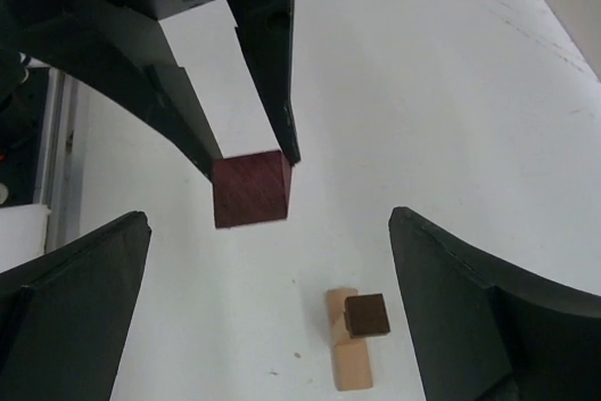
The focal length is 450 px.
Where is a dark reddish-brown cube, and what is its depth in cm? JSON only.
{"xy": [250, 181], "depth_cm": 18.1}
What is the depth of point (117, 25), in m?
0.14
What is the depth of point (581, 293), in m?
0.08
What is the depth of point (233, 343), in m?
0.42
